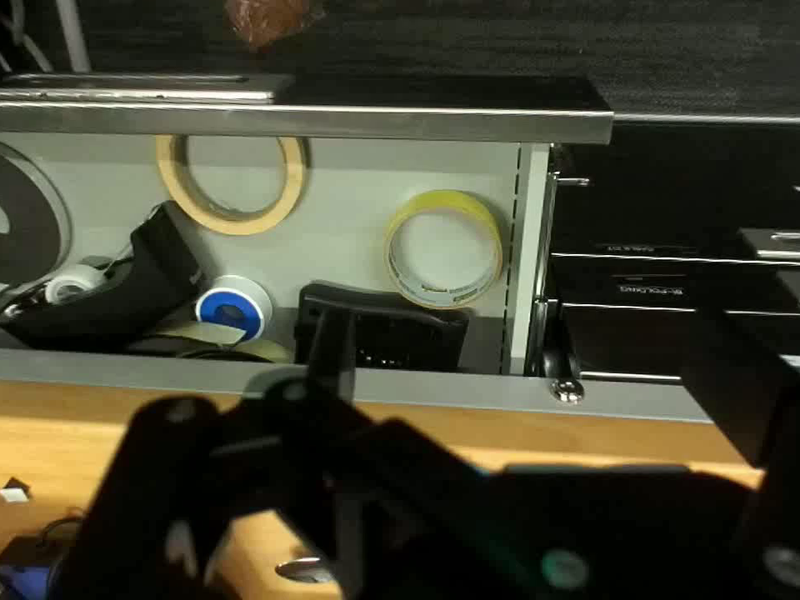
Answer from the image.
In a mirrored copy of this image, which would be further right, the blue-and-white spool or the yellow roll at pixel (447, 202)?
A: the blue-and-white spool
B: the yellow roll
A

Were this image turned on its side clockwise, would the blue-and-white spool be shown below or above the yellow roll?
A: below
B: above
B

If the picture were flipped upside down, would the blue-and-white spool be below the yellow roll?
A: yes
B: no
B

